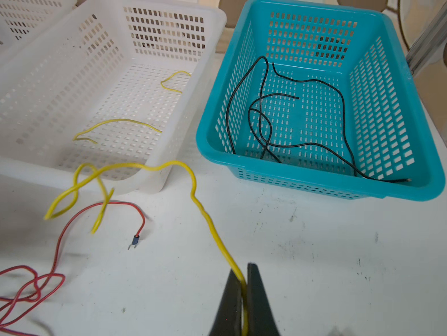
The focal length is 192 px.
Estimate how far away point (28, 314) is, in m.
0.221
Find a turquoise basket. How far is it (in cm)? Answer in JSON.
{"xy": [318, 184], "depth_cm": 19.0}
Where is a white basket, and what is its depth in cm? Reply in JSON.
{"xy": [51, 175], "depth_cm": 18.7}
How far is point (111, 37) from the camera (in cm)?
38.6
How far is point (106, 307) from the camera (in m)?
0.225
